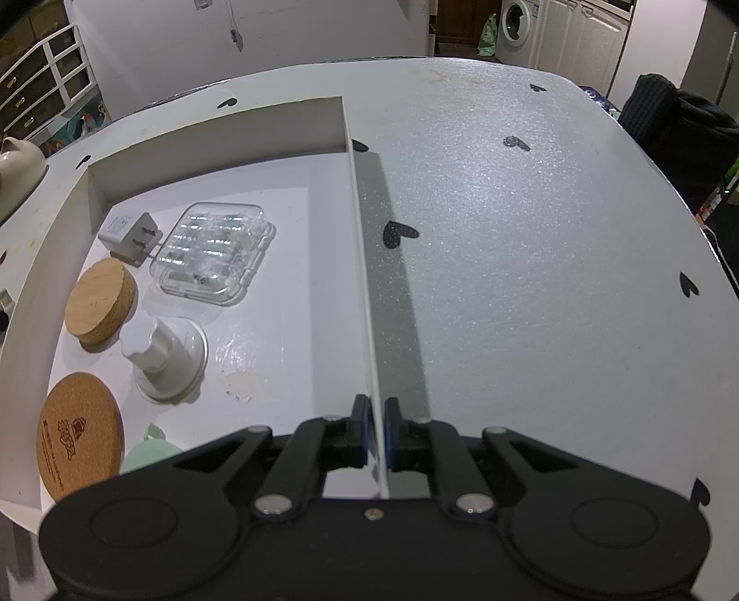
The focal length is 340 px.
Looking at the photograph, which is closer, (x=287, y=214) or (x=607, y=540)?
(x=607, y=540)

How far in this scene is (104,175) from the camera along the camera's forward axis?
9.33 inches

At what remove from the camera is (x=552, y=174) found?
258mm

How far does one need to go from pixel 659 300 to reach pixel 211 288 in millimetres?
319

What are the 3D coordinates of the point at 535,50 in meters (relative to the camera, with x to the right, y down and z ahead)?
(1.086, -1.866, 1.628)

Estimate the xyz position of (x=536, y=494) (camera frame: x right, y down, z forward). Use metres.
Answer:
(0.030, 0.033, 0.054)

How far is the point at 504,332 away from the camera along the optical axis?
18.6cm

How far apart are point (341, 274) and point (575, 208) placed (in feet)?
0.647

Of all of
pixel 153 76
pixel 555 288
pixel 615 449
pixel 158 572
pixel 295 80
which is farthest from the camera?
pixel 153 76

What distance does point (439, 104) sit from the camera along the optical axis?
1.036ft

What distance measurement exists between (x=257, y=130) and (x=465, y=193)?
181 mm

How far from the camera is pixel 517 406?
16.5cm

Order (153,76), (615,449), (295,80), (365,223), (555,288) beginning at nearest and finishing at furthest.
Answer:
1. (615,449)
2. (555,288)
3. (365,223)
4. (295,80)
5. (153,76)

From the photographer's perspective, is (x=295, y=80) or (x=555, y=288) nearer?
(x=555, y=288)

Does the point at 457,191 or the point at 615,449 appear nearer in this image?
the point at 615,449

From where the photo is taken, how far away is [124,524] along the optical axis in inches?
1.57

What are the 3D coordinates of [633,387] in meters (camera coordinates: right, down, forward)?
(0.157, 0.041, 0.165)

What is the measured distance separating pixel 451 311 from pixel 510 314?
36mm

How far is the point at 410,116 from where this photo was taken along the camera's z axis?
0.988 ft

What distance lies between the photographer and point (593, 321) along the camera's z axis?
0.615 feet

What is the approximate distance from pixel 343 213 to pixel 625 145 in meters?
0.364

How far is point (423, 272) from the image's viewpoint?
0.206 m

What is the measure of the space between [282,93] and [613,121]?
44.2 centimetres
